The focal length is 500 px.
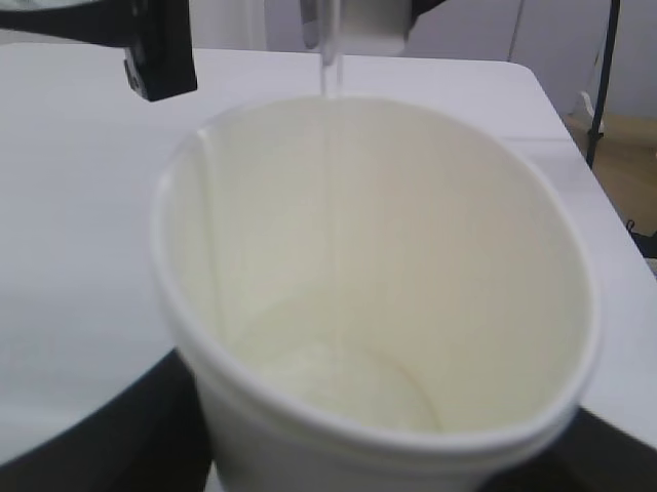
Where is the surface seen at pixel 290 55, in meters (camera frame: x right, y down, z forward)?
(-0.039, -0.175, 0.511)

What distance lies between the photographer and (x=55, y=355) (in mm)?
218

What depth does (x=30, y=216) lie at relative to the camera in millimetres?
293

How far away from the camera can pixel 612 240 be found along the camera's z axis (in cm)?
28.2

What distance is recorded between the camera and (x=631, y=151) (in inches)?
51.65

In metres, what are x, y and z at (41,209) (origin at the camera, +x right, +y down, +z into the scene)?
(-0.168, -0.012, 0.299)

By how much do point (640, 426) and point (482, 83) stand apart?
33.8 cm

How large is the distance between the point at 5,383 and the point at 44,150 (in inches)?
7.84

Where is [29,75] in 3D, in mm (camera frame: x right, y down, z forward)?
(-270, -139, 459)

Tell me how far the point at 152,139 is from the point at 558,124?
1.008 feet

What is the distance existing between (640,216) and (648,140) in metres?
0.383

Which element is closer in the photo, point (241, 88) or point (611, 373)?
point (611, 373)

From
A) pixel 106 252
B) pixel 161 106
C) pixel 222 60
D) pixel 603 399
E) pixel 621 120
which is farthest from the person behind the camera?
pixel 621 120

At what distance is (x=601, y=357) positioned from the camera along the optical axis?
218mm

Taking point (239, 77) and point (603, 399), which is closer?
point (603, 399)

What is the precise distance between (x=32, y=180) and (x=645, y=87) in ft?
4.772

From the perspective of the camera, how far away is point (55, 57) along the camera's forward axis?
1.624 feet

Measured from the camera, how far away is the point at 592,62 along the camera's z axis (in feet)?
3.949

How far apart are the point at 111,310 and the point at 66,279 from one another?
0.036 meters

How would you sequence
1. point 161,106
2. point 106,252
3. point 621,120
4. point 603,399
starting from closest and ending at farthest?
point 603,399
point 106,252
point 161,106
point 621,120

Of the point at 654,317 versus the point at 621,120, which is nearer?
the point at 654,317

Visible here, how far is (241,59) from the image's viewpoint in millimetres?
499

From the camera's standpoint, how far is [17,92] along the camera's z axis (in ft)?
1.407
